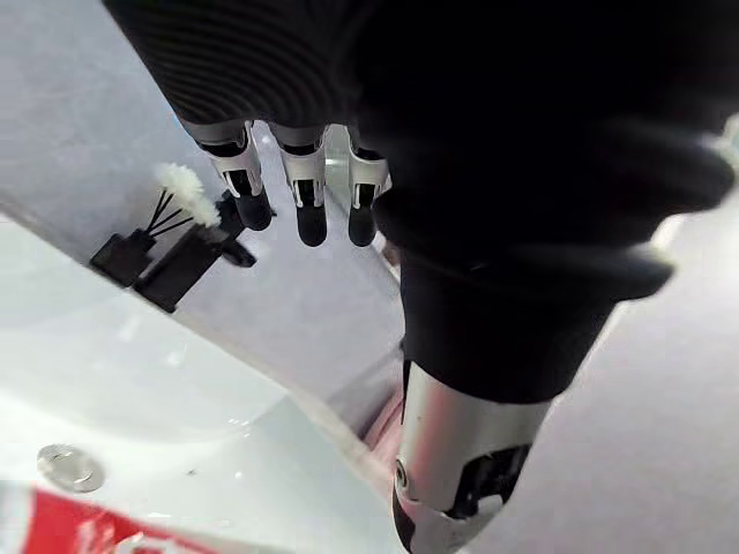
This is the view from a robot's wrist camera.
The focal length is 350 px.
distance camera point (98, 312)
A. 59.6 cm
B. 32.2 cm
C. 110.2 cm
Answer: B.
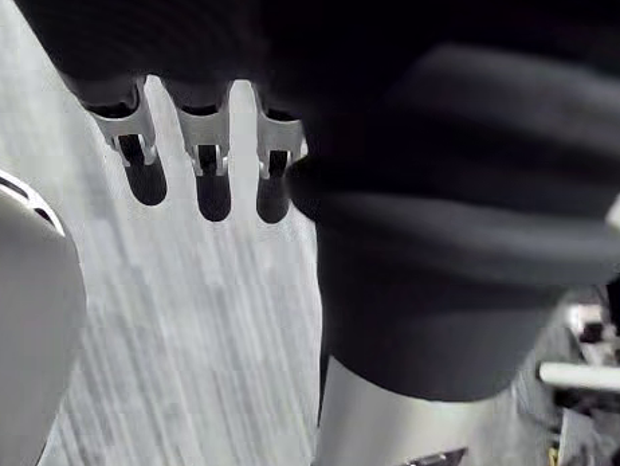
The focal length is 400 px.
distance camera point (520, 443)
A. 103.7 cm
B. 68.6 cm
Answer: A.
